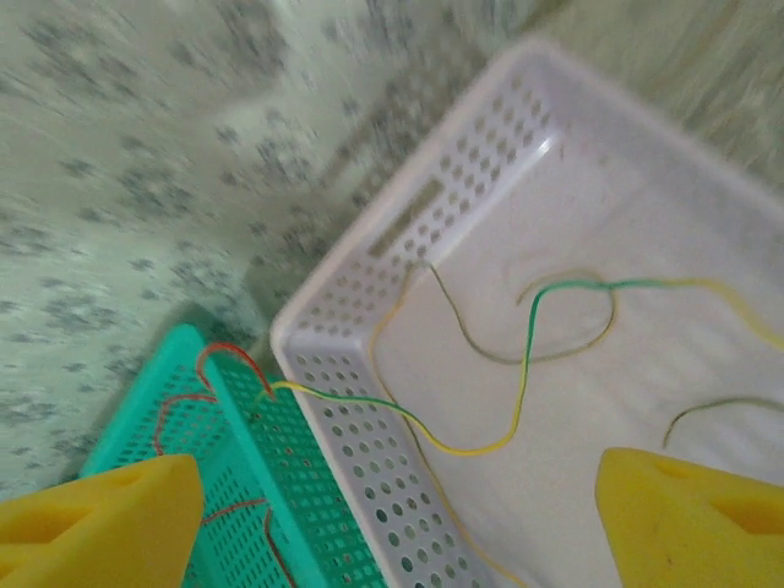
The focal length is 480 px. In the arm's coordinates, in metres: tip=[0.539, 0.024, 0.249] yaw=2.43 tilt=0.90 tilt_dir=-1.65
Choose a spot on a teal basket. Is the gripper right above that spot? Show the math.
Teal basket: pixel (254, 447)
Where the gripper would land: (639, 430)
Error right in the image ≈ -0.200 m
Error up in the image ≈ -0.006 m
Image right, in the arm's axes = (cos(yaw), sin(yaw)) = (cos(2.43), sin(2.43)) = (-0.757, 0.653)
Image up, in the arm's axes = (-sin(yaw), cos(yaw)) = (-0.653, -0.757)
Move = error right × image right + error up × image up = -0.200 × (-0.757, 0.653) + (-0.006) × (-0.653, -0.757) = (0.155, -0.126) m
Goal = tip + move = (0.539, 0.024) + (0.155, -0.126) = (0.694, -0.102) m
Distance to move = √(0.155² + (-0.126)²) = 0.200 m
Lined up (within 0.02 m)? 0.200 ≥ 0.02, so no
